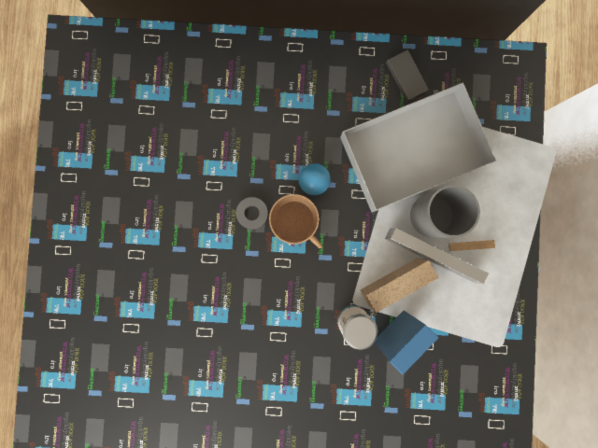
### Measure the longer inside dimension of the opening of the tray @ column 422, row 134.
0.266 meters.

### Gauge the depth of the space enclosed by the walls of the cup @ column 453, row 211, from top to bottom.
0.135 meters.

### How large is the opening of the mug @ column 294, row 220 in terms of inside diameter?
0.094 meters.

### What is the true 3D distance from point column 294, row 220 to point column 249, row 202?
0.104 meters.

